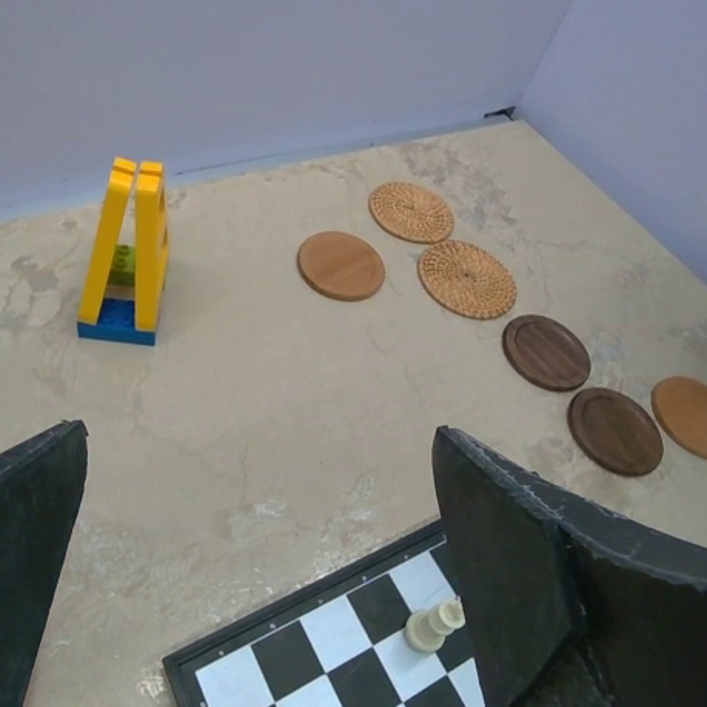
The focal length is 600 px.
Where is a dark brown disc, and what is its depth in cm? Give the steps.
Location: (544, 351)
Edges: (512, 320), (578, 385)
Size in pixels = √((578 − 512)² + (385 − 320)²) = 93 px
Real size ≈ 8.8 cm
Depth = focal length × real size ÷ size in pixels = 600 × 8.8 ÷ 93 = 56.8 cm
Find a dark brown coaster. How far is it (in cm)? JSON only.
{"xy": [612, 428], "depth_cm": 54.7}
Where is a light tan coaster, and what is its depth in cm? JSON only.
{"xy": [693, 415], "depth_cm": 58.1}
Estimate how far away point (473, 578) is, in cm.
11.7
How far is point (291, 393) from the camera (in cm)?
51.1
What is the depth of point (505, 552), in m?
0.100
